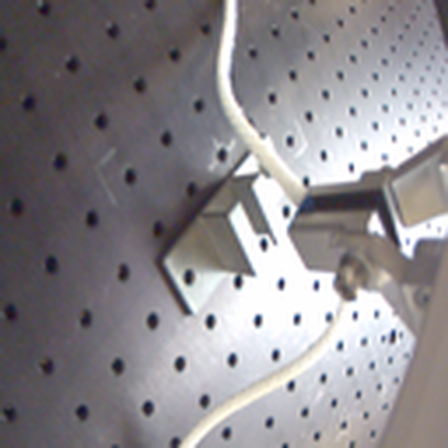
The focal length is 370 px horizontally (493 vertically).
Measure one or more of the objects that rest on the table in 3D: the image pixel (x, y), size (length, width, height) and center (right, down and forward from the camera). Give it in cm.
- silver metal bracket: [225, 239]; [7.5, 4.2, 2.9]; [0.8, 0.7, 19.2] cm

